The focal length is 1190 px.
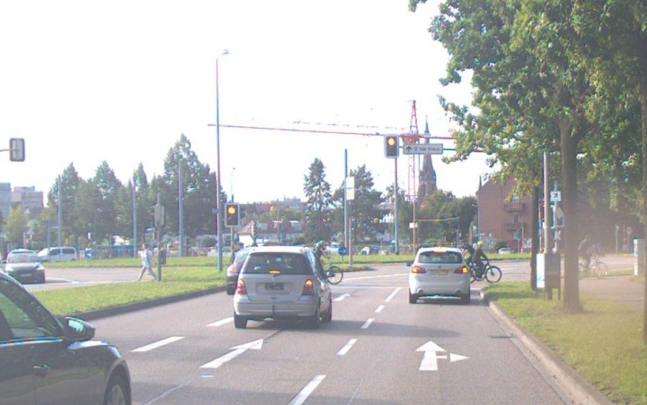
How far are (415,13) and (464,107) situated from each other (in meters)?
8.09

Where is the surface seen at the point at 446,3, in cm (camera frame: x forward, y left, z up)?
(2736, -283, 435)

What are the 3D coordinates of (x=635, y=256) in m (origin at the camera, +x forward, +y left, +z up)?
(47.44, -12.68, -2.06)

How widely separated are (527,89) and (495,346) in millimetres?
6357

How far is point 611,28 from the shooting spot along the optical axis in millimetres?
15152

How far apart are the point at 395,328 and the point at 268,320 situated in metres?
2.61

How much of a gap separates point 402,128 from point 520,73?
27432 millimetres

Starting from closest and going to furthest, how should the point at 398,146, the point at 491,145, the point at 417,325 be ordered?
the point at 417,325 → the point at 491,145 → the point at 398,146

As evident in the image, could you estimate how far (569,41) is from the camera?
614 inches

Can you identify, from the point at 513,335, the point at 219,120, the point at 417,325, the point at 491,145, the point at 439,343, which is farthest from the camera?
the point at 219,120

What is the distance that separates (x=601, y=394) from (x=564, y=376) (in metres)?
2.53

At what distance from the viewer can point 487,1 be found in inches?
1008

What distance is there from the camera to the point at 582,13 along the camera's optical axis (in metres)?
14.8

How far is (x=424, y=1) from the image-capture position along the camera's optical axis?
26.5 m

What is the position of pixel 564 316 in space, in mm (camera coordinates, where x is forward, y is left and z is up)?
(24708, -5080, -2283)

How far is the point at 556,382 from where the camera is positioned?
14.4 meters

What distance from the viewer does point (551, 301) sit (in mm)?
30085

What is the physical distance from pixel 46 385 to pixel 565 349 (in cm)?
1073

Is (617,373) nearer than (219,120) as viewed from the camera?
Yes

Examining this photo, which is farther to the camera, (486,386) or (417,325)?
(417,325)

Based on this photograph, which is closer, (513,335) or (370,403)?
(370,403)

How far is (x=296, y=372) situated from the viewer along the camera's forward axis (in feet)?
51.5

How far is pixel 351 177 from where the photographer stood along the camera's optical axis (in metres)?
66.9
